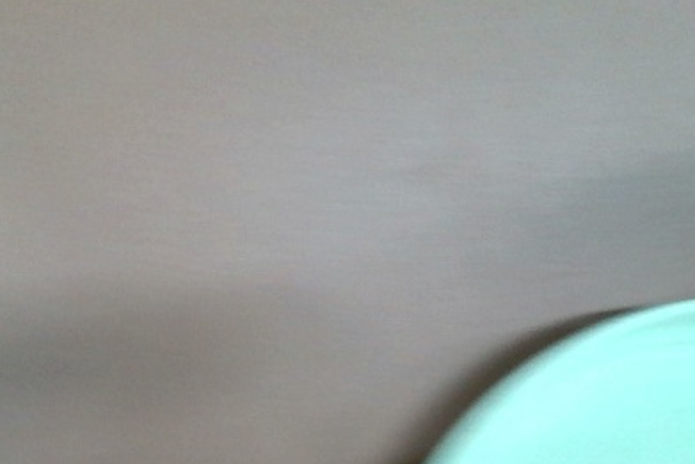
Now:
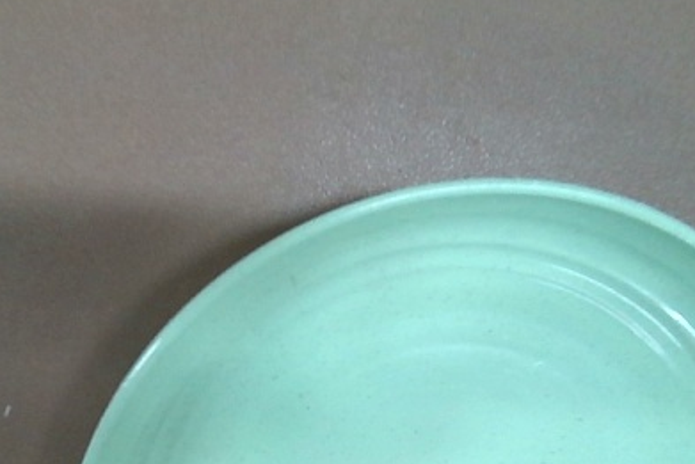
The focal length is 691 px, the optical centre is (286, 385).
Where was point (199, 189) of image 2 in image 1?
[391, 383]
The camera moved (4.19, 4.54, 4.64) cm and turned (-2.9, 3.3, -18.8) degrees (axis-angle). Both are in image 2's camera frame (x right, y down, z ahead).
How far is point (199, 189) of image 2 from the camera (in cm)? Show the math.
Same point in image 1: (391, 383)
Lens distortion: small
Without the rotation = (391, 383) rotated by (2.9, -3.3, 18.8) degrees = (352, 376)
Disparity in y = 376 - 189 = 187 px
Pixels from centre = 376 - 385 = -9 px
Depth = (focal length · move down - pixels from centre · move ahead) / disparity = (691 · 4.54 - (-9) · 4.64) / 187 = (3137.14 - (-41.76)) / 187 = 3178.9 / 187 = 17.0 cm
